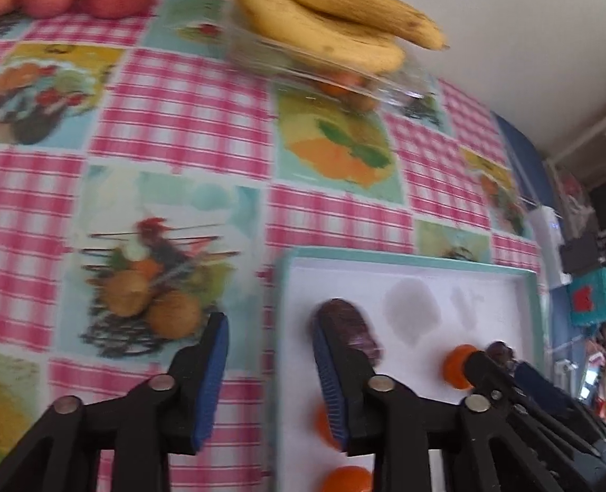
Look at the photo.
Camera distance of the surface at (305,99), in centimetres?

I'd estimate 26.3 cm.

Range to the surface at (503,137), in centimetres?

Depth: 43.2 cm.

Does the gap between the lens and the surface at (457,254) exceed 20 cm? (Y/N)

Y

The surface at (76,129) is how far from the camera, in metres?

It's roughly 0.168 m from the lens.

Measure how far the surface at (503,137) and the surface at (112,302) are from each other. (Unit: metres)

Looks like 0.551 m.

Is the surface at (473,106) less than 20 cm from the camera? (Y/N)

N

